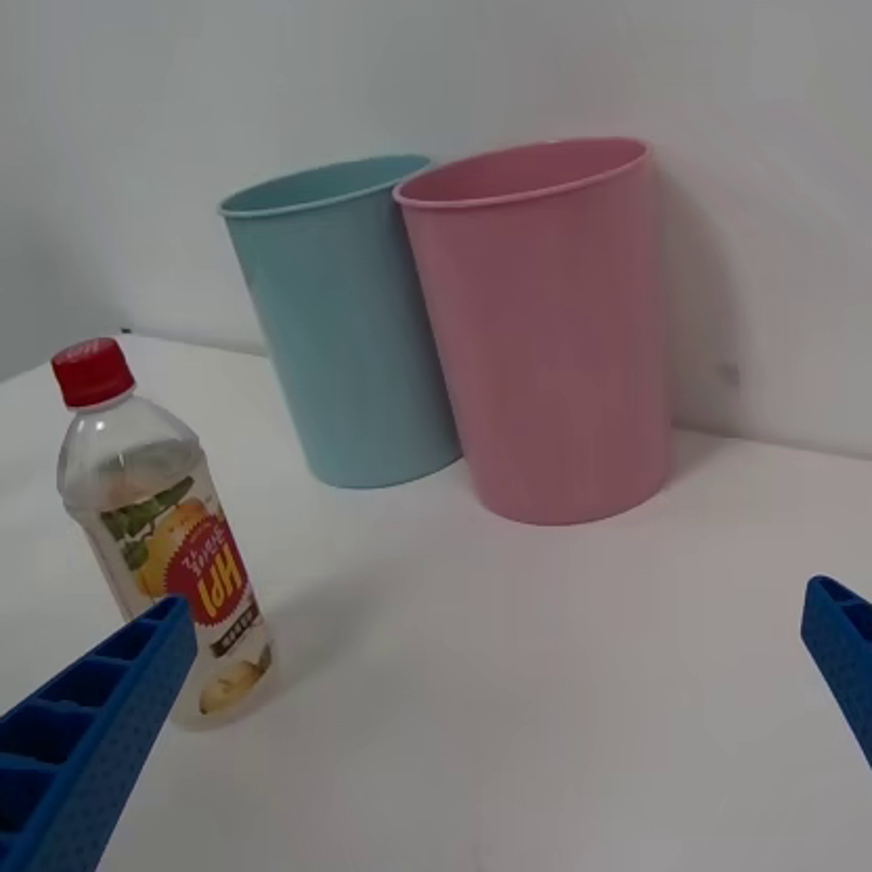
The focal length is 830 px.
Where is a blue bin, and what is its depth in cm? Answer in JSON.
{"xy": [349, 323], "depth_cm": 58.0}
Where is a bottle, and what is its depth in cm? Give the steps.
Location: (166, 564)
Opposite edges: (66, 351), (249, 696)
Span in pixels = sqrt((249 - 66)^2 + (696 - 351)^2) = 391 px
Real span ≈ 20.4 cm
Distance = focal length * real span / span in pixels = 830 * 20.4 / 391 = 43.3 cm
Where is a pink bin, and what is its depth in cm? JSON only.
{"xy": [541, 325], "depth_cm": 49.1}
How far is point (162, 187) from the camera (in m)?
0.949
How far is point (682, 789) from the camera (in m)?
0.357
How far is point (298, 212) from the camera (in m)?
0.544
